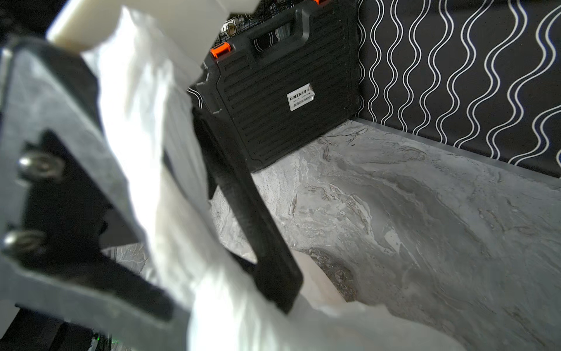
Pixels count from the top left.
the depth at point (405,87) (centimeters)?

44 cm

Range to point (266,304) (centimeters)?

6 cm

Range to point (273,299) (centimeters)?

7 cm

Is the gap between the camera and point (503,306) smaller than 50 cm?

yes

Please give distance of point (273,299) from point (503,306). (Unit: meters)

0.33 m

